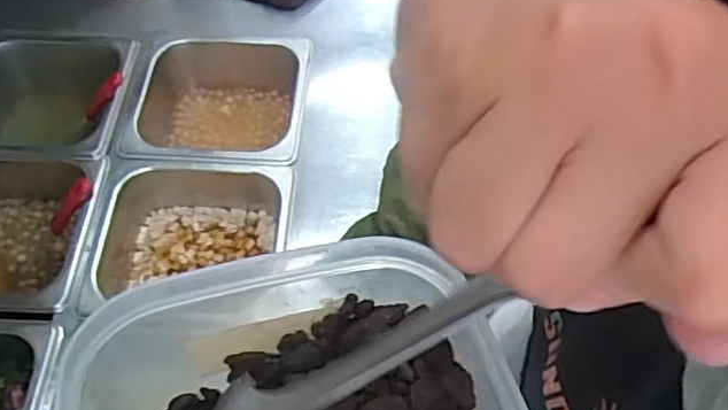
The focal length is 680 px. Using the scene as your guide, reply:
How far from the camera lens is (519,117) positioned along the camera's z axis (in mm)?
123

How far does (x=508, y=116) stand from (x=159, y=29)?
0.679m

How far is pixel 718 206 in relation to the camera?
0.114 metres

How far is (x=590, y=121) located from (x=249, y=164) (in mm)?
535

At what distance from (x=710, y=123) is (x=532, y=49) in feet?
0.107

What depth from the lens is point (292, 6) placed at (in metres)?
0.738

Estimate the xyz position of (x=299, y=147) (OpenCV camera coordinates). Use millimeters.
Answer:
(-62, -55, 644)

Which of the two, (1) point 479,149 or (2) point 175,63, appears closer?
(1) point 479,149

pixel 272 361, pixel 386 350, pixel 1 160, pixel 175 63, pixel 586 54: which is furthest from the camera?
pixel 175 63

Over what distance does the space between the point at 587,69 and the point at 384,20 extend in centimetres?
64.9

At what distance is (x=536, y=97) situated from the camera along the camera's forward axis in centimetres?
12.0

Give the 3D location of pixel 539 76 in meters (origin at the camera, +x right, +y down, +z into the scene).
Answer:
(0.031, -0.023, 0.120)

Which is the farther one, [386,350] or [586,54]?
[386,350]

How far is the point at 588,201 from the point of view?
0.404 ft

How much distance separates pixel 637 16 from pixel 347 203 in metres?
0.492

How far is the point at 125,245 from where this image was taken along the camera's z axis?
65.5 centimetres

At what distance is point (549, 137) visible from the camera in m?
0.122

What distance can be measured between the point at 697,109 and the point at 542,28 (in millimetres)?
30

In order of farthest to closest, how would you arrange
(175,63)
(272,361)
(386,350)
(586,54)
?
(175,63) → (272,361) → (386,350) → (586,54)

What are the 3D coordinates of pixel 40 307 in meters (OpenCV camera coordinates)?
(-0.274, 0.087, 0.569)

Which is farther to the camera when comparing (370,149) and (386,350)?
(370,149)

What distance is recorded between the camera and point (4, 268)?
26.20 inches

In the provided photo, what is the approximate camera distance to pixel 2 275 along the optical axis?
2.170 ft
